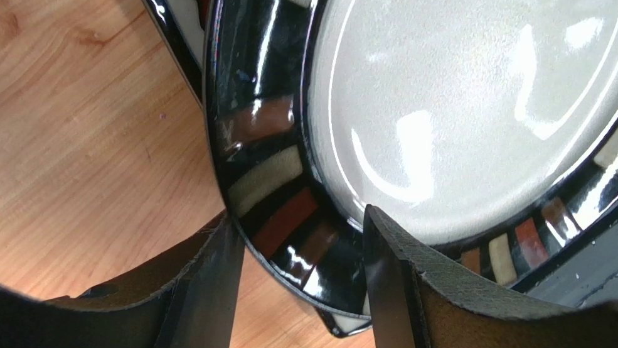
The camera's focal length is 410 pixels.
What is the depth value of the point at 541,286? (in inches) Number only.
11.9
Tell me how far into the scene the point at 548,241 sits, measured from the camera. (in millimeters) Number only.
206
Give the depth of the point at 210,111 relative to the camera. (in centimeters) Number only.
10.5
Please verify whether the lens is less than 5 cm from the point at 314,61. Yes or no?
no
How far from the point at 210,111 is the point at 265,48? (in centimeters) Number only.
2.2
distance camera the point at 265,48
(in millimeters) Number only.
106
